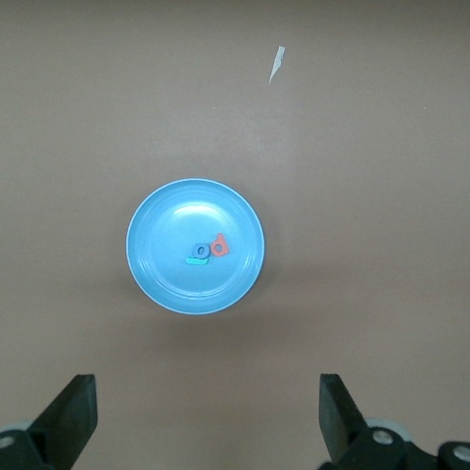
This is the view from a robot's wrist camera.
Query: gap between jaw tips and the blue plate? Answer "none" if you can't see it.
Result: 416 mm
